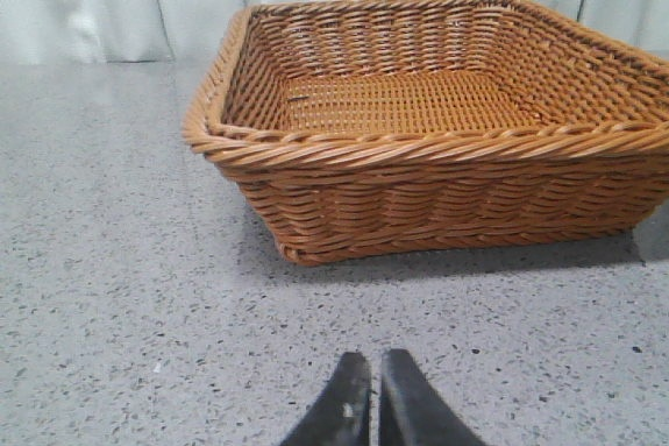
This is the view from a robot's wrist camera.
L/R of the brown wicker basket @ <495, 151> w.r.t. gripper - Right
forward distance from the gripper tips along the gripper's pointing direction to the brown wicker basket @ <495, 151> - 11 cm
